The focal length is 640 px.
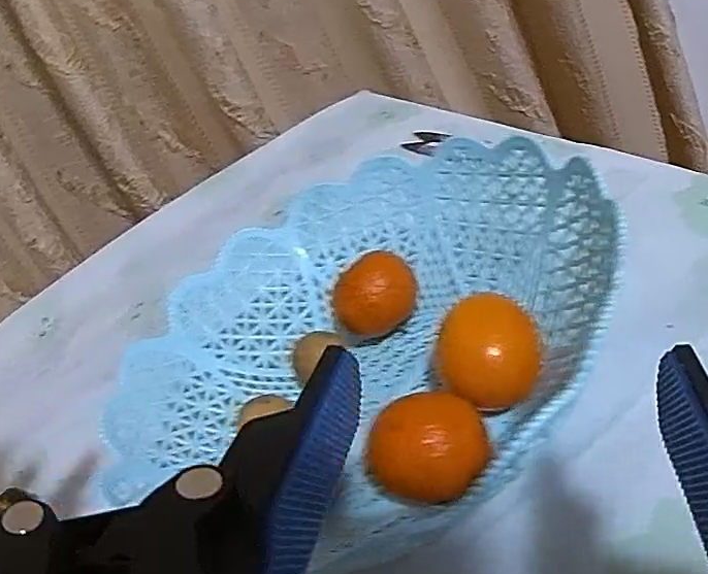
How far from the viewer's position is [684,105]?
0.927m

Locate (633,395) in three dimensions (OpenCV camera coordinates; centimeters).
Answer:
(9.0, 3.8, 19.4)

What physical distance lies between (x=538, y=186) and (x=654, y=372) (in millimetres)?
92

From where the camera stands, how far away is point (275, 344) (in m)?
0.305

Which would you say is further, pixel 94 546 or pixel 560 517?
pixel 560 517

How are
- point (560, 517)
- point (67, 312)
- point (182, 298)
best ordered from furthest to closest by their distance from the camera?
point (67, 312)
point (182, 298)
point (560, 517)

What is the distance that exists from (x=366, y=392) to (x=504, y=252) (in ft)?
0.272

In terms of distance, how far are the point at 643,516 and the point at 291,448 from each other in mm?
119

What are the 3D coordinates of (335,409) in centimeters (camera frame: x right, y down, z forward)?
(-0.4, 2.2, 11.2)

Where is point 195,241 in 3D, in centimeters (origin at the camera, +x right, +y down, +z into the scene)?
(-13.3, -3.4, 51.7)

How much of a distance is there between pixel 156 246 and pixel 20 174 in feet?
0.892

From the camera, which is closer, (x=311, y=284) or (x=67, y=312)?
(x=311, y=284)

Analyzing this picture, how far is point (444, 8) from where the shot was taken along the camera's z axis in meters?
0.832

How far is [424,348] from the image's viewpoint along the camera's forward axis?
26.7 cm

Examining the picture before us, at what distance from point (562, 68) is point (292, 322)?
0.753 meters

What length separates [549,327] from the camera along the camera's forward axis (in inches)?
8.83

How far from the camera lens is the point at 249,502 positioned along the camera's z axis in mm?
85

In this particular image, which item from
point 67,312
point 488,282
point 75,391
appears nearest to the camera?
point 488,282

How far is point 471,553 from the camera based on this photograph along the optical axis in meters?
0.183

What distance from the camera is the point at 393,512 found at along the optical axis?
20.5 cm

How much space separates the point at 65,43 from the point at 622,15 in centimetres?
79.1

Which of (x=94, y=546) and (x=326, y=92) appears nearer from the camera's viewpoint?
(x=94, y=546)

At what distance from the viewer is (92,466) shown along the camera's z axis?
33.7cm
